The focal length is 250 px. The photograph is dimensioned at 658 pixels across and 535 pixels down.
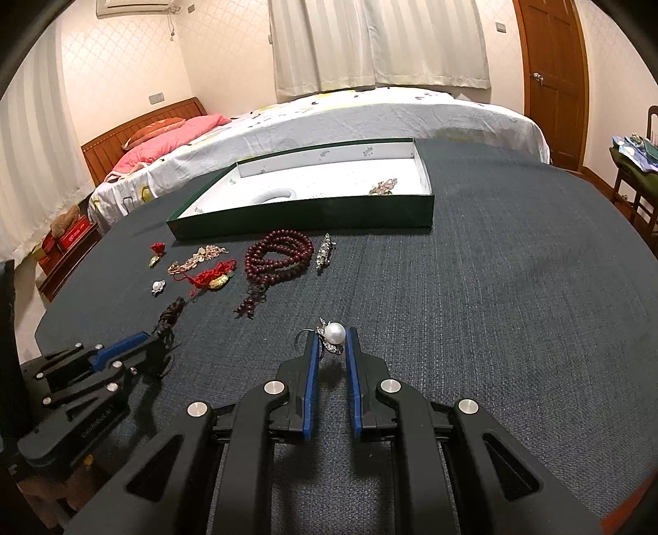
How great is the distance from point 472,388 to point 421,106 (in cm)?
61.6

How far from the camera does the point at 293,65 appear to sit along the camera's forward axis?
1.430 metres

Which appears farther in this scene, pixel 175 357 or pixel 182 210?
pixel 182 210

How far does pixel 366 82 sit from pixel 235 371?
6.566 feet

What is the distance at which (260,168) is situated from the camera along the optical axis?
1.401 feet

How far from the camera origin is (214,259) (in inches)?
9.90

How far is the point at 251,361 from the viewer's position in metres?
0.154

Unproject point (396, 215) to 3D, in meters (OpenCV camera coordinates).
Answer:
(0.058, -0.055, 0.220)

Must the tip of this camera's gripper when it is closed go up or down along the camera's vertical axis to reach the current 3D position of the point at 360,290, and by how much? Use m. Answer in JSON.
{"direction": "up", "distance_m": 0.026}

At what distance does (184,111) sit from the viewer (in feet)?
5.262

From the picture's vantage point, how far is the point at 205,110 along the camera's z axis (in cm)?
180.9

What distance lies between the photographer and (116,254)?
0.353 meters

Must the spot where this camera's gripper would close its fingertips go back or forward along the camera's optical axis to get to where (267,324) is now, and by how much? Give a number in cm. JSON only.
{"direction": "forward", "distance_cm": 4.6}

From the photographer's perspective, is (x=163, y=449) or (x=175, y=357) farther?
(x=175, y=357)

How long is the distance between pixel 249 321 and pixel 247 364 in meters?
0.037

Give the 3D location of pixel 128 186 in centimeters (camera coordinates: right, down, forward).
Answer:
(-92.3, -40.7, 80.7)

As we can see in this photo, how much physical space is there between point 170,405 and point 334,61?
2083 millimetres

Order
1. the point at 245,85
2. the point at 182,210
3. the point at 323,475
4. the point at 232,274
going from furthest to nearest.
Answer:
the point at 245,85 → the point at 182,210 → the point at 232,274 → the point at 323,475

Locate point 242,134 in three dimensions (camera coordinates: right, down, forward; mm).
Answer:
(-266, -419, 627)

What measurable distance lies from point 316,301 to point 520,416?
15.6 centimetres

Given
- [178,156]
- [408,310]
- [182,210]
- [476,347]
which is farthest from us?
[178,156]

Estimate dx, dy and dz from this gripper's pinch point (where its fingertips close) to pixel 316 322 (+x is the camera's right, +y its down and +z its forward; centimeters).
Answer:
(-1.2, -0.6, 4.0)

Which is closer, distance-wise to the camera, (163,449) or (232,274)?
(163,449)

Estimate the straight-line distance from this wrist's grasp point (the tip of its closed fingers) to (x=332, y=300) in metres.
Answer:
0.055

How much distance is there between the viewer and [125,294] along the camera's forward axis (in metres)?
0.245

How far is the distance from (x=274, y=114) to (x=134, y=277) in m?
1.047

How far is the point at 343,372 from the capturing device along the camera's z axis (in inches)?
5.46
